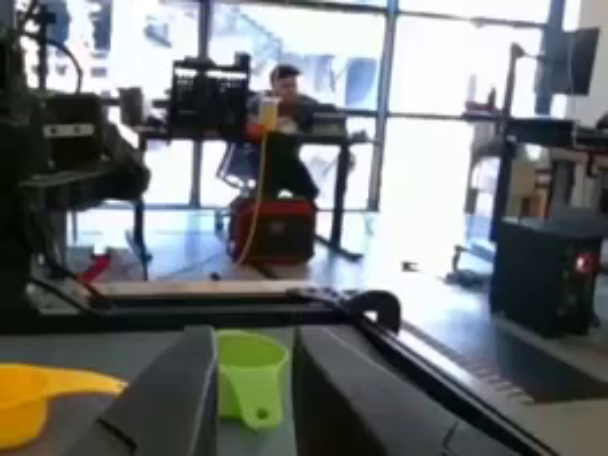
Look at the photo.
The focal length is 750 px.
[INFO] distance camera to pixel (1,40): 1.9 ft.
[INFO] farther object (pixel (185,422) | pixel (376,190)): Pixel (376,190).
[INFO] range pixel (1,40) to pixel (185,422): 1.9 ft.
